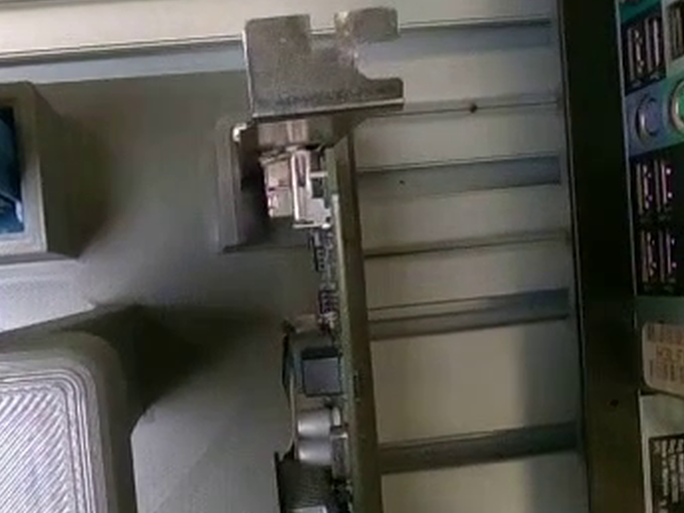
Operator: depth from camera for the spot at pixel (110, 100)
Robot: Around 210 mm.
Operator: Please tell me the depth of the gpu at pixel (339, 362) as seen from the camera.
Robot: Around 142 mm.
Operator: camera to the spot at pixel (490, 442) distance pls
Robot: Around 230 mm.
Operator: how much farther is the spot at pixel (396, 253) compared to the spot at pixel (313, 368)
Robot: Around 84 mm.
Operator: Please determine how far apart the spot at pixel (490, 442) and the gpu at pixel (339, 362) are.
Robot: Around 104 mm.
